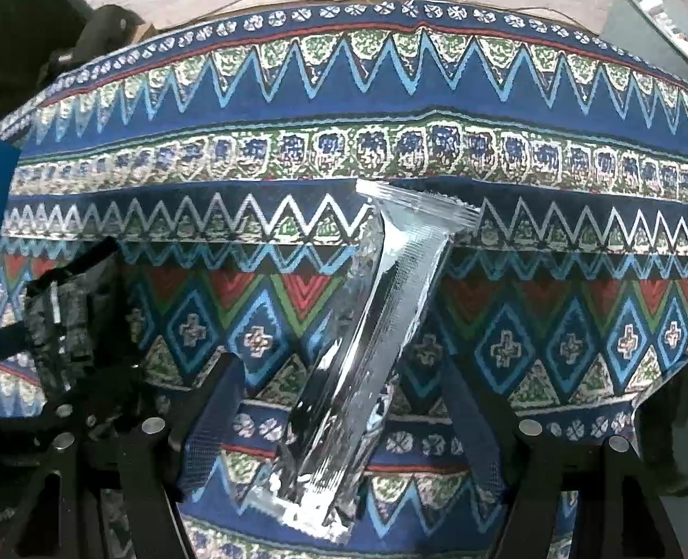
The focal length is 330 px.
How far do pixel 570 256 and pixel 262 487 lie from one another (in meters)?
0.174

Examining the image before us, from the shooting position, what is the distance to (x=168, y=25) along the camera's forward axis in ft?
1.971

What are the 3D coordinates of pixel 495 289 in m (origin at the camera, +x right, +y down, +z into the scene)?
(0.064, 0.004, 0.131)

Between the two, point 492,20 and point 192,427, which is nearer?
point 192,427

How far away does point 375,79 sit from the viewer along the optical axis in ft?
0.442

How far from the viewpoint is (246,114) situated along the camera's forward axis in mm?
147

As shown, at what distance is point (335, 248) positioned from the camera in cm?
14.2

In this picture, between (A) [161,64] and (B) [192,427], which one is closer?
(B) [192,427]

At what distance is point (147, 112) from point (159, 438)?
17.6 cm

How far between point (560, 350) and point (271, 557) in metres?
0.171

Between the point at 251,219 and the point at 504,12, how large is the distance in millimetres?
174

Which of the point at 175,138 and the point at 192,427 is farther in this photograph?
the point at 175,138

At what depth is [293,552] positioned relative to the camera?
0.122 metres

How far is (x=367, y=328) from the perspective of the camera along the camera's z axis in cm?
11.1

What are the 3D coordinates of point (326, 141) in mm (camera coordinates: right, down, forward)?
(-8, -63, 143)

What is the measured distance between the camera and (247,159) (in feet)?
0.482

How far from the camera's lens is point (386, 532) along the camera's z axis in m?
0.121

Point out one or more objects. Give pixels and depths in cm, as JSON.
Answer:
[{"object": "silver packet", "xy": [367, 353], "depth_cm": 11.0}]
